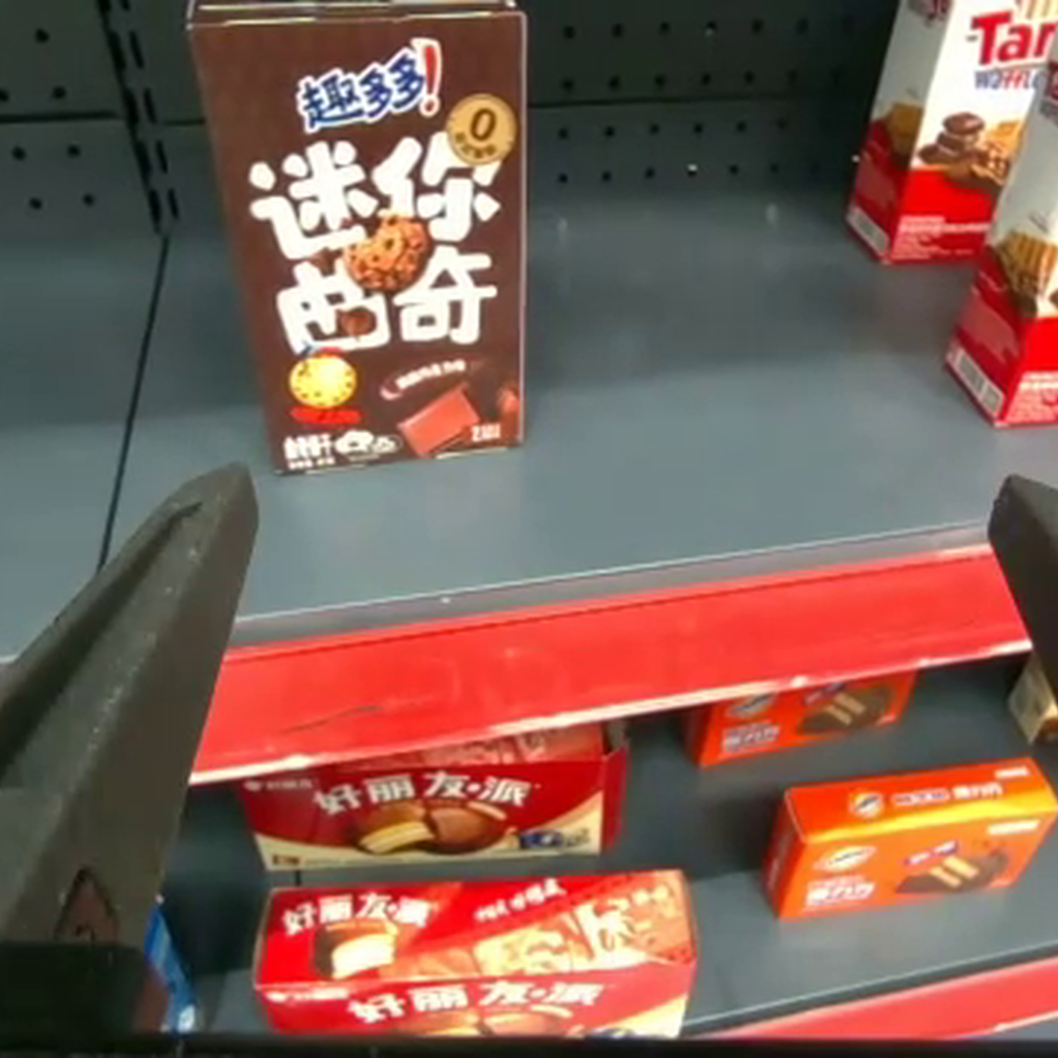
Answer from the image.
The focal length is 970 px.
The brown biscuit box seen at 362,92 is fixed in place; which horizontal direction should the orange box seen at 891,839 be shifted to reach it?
left
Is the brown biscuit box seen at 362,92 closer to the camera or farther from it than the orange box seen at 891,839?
closer
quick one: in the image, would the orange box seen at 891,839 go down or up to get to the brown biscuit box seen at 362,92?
up
